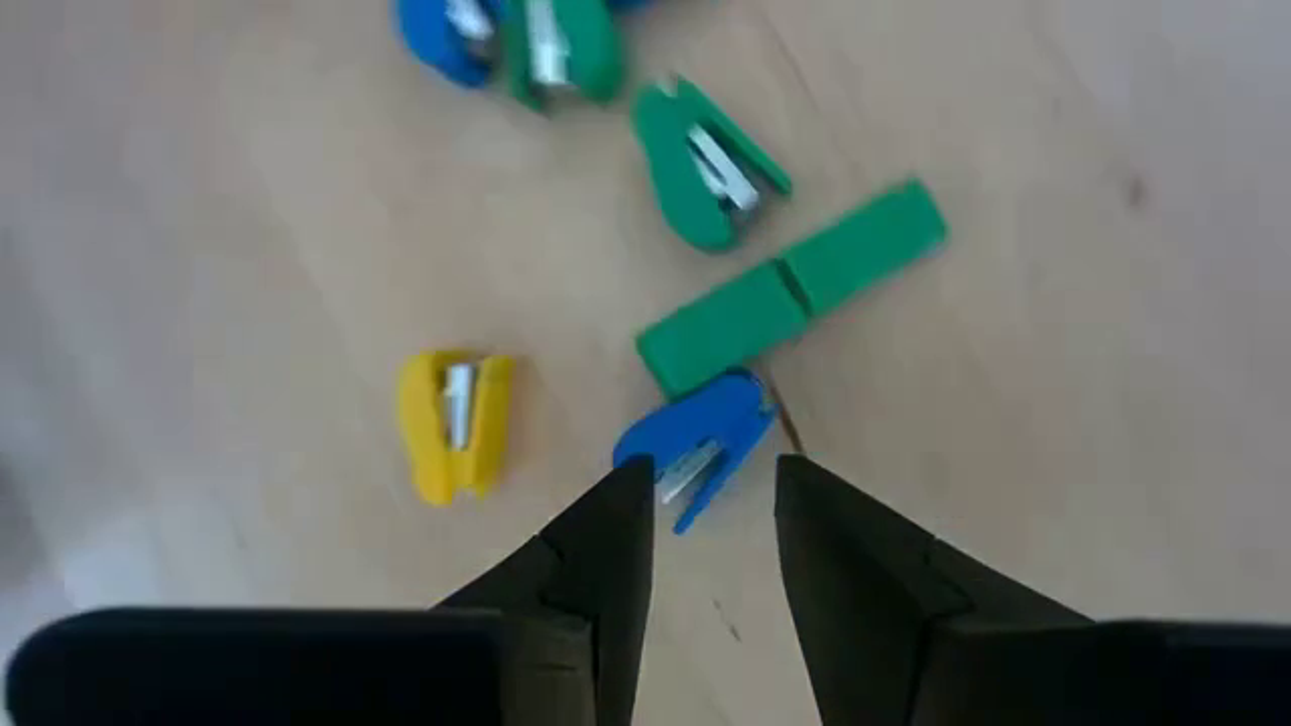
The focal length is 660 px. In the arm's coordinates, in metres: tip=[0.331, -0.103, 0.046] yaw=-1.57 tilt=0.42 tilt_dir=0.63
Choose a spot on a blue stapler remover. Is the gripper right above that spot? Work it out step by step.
Blue stapler remover: pixel (696, 444)
Spot straight below the gripper: (746, 448)
Offset right in the picture ≈ -0.011 m
Offset up in the picture ≈ 0.001 m
Picture right, in the arm's axes = (cos(yaw), sin(yaw)) = (cos(-1.57), sin(-1.57)) = (0.001, -1.000)
Picture up, in the arm's axes = (-sin(yaw), cos(yaw)) = (1.000, 0.001)
Move = offset right · picture right + offset up · picture up = -0.011 · (0.001, -1.000) + 0.001 · (1.000, 0.001) = (0.001, 0.011) m
New position = tip + move = (0.331, -0.103) + (0.001, 0.011) = (0.332, -0.092) m
Length of the move = √(0.001² + 0.011²) = 0.011 m
Lined up (within 0.02 m)? 0.011 < 0.02, so yes
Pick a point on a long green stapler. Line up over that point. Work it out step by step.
Long green stapler: pixel (789, 289)
Spot straight below the gripper: (746, 448)
Offset right in the picture ≈ 0.010 m
Offset up in the picture ≈ 0.038 m
Picture right, in the arm's axes = (cos(yaw), sin(yaw)) = (cos(-1.57), sin(-1.57)) = (0.001, -1.000)
Picture up, in the arm's axes = (-sin(yaw), cos(yaw)) = (1.000, 0.001)
Move = offset right · picture right + offset up · picture up = 0.010 · (0.001, -1.000) + 0.038 · (1.000, 0.001) = (0.038, -0.010) m
New position = tip + move = (0.331, -0.103) + (0.038, -0.010) = (0.369, -0.113) m
Length of the move = √(0.038² + (-0.010)²) = 0.039 m
Already lined up (within 0.02 m)? 0.039 ≥ 0.02, so no
